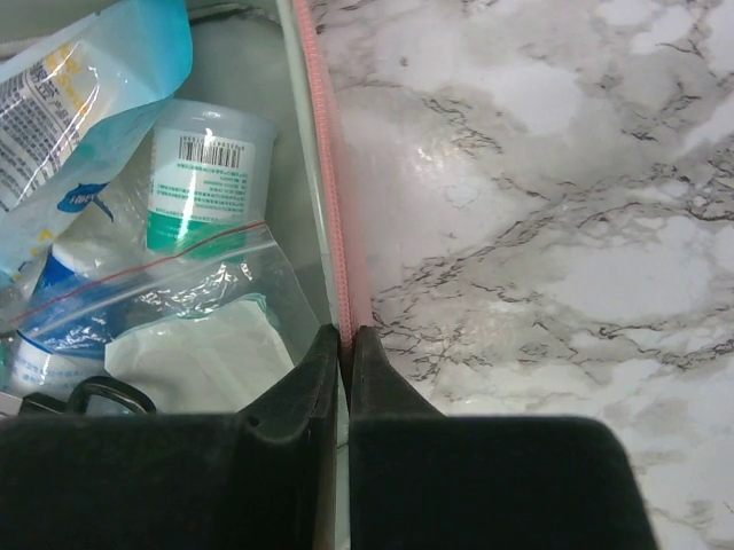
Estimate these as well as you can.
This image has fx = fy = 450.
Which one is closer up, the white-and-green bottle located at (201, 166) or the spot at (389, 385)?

The spot at (389, 385)

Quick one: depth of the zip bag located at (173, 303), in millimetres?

169 mm

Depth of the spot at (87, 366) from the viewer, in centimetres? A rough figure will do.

17 cm

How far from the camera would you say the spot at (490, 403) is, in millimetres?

231 mm

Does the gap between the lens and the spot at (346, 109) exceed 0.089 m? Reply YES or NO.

YES

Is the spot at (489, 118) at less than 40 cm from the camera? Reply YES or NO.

YES

